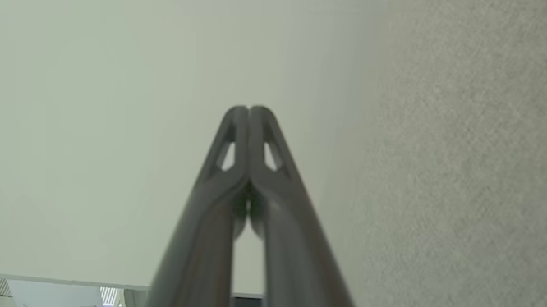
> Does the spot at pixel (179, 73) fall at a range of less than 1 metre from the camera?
Yes.
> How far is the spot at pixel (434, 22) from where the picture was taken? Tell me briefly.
Looks like 0.275 metres.
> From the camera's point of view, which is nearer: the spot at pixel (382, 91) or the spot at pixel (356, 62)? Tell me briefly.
Closer: the spot at pixel (382, 91)
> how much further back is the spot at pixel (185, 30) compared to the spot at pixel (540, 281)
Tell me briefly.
It's 0.505 metres deeper.
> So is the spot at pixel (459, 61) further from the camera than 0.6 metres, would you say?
No.
